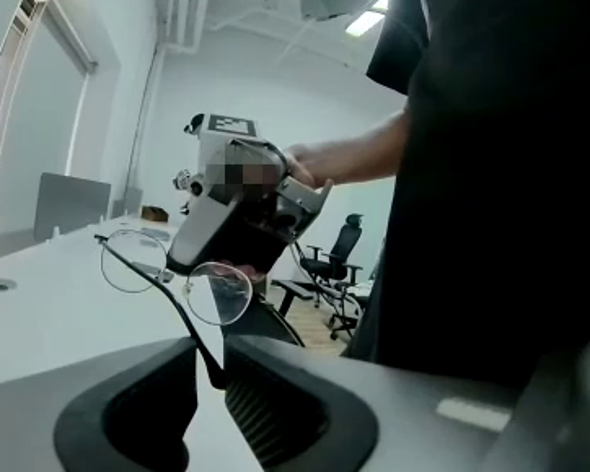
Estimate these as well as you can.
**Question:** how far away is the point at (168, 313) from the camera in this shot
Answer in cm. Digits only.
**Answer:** 44.7

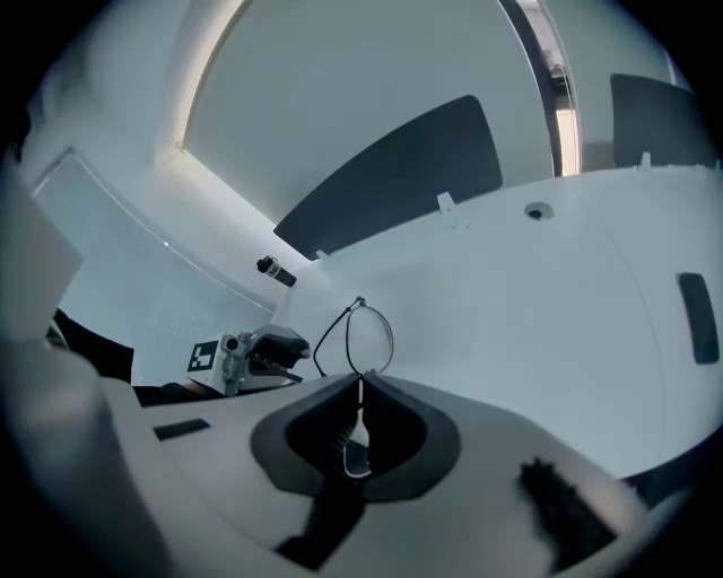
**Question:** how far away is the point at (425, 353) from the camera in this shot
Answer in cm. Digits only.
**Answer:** 27.6

